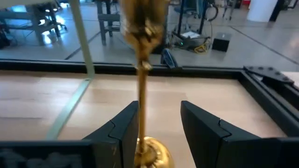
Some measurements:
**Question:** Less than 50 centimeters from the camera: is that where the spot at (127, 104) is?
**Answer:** Yes.

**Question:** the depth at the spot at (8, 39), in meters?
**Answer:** 2.712 meters.

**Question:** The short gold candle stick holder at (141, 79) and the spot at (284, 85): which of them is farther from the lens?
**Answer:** The spot at (284, 85), by depth.

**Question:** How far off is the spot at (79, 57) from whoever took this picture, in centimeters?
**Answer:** Around 238.1 centimeters.

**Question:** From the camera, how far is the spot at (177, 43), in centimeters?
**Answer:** About 294.3 centimeters from the camera.

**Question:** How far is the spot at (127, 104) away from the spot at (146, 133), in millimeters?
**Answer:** The distance is about 62 millimeters.

